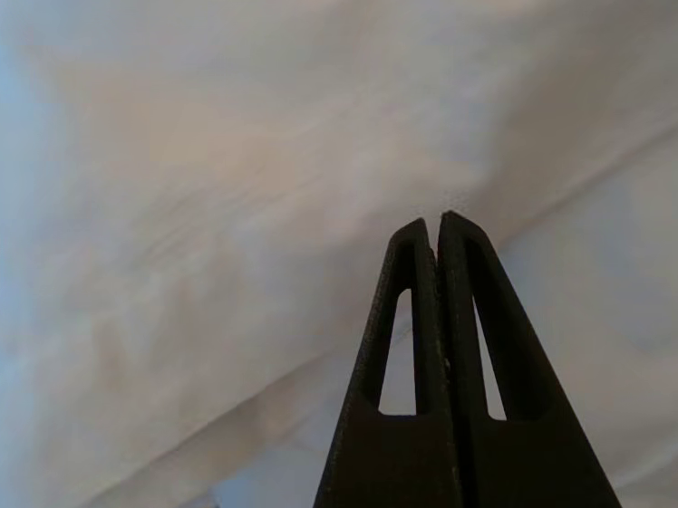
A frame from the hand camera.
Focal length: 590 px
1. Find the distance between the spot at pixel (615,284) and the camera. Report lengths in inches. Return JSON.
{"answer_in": 6.6}
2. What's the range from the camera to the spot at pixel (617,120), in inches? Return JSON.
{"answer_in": 6.0}
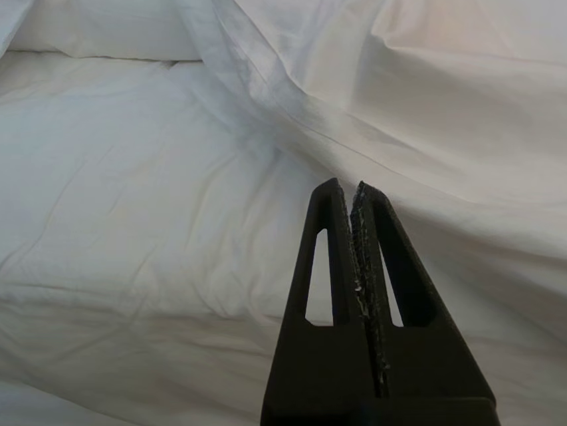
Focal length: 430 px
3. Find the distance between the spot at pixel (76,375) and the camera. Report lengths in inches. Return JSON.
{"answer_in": 14.6}
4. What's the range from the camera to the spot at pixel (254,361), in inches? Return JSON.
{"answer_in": 12.3}
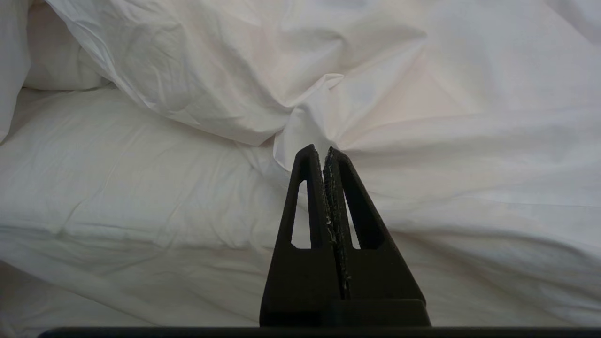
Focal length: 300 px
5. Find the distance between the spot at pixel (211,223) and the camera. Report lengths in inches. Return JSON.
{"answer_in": 10.8}
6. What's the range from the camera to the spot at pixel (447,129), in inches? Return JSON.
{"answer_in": 7.7}
